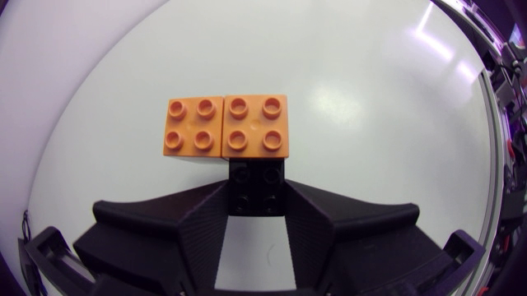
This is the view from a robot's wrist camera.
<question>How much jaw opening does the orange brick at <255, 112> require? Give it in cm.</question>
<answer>Roughly 3.1 cm</answer>
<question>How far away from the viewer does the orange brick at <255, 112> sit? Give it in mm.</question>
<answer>Roughly 90 mm</answer>
